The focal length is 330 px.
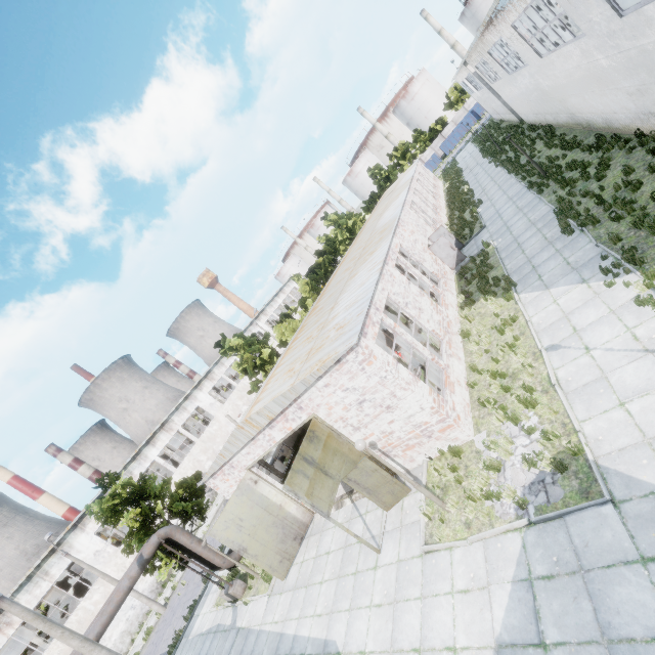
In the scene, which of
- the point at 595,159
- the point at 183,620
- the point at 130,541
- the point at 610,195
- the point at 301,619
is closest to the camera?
the point at 301,619

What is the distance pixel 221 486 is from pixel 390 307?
14081mm

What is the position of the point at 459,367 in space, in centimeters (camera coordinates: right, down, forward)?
(516, 159, 1284)

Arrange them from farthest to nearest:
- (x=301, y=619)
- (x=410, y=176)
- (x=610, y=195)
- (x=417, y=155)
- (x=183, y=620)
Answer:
(x=417, y=155)
(x=410, y=176)
(x=183, y=620)
(x=610, y=195)
(x=301, y=619)

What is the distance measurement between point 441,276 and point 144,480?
20451 mm

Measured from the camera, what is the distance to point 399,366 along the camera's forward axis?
10320 mm

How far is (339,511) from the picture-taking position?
1408 cm

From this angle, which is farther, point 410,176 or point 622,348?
point 410,176

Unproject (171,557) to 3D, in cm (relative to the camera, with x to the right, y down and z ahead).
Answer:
(-793, 1167, 1664)

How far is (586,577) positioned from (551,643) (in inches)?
50.4

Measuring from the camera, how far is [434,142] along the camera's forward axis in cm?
6931

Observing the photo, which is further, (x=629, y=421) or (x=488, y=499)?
(x=488, y=499)

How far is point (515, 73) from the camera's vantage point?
66.6ft

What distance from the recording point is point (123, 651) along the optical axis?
25.9m

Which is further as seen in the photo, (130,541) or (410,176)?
(410,176)

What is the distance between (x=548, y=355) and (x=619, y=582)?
5.98m

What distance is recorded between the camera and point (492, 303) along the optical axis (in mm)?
14297

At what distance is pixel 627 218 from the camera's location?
1105 cm

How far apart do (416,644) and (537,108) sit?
99.3 feet

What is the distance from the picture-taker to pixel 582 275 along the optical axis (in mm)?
11055

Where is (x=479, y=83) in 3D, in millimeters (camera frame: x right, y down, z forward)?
(15068, -24199, 32469)

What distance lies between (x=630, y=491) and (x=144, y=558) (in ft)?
60.1

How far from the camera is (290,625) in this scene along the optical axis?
1185 cm
